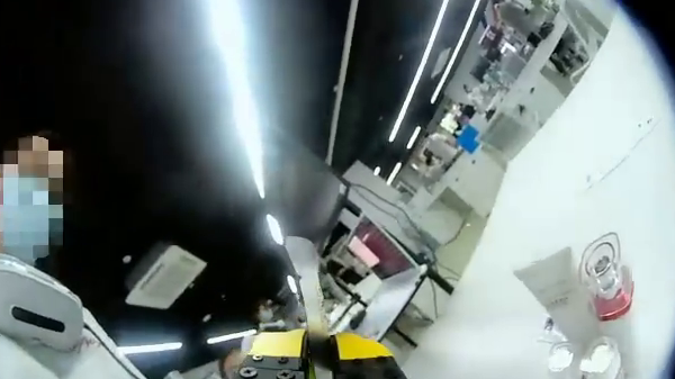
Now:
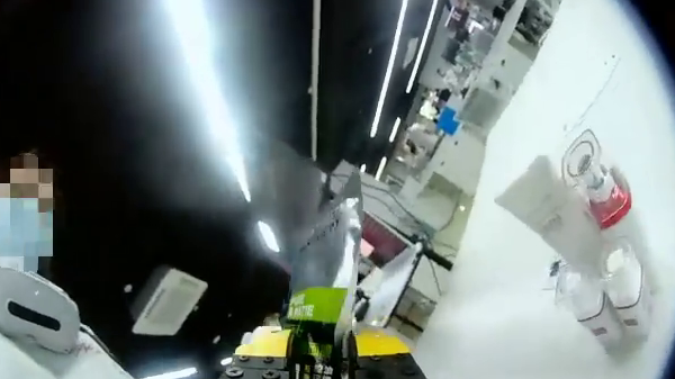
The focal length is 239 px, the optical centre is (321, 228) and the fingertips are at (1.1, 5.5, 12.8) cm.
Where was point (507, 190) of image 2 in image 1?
[526, 268]
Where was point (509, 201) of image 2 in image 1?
[525, 276]
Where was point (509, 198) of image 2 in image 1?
[526, 274]
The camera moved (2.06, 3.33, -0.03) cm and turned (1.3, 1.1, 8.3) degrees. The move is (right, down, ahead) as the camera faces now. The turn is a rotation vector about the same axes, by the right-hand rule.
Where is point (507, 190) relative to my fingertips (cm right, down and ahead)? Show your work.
Same point in image 1: (526, 268)
Lens distortion: too large to triangulate
Estimated depth ≈ 13.3 cm
Right of the camera ≈ 13.5 cm
Down from the camera ≈ -2.7 cm
From the fingertips = (right, down, depth) − fingertips = (13.5, -2.7, 13.3) − (1.1, 5.5, 12.8) = (12.4, -8.2, 0.5) cm
Is that point where the fingertips would close? no
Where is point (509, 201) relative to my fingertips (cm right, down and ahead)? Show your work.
Same point in image 1: (525, 276)
Lens distortion: too large to triangulate
Estimated depth ≈ 13.7 cm
Right of the camera ≈ 14.0 cm
Down from the camera ≈ -2.0 cm
From the fingertips = (right, down, depth) − fingertips = (14.0, -2.0, 13.7) − (1.1, 5.5, 12.8) = (12.9, -7.5, 0.9) cm
Is that point where the fingertips would close? no
